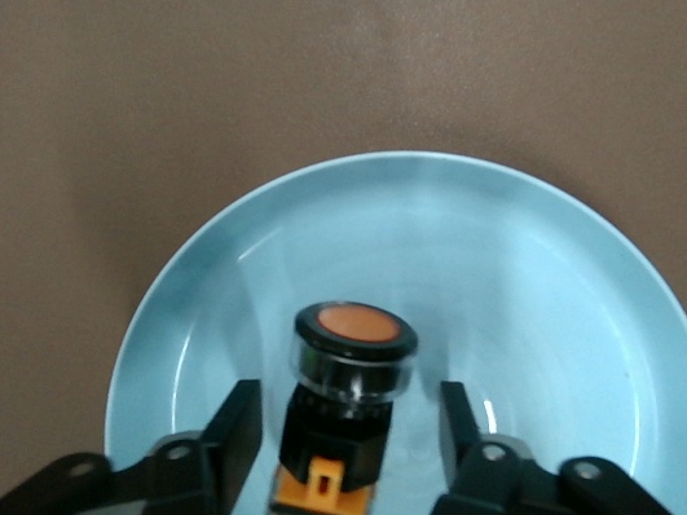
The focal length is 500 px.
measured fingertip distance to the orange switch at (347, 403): 3.5 centimetres
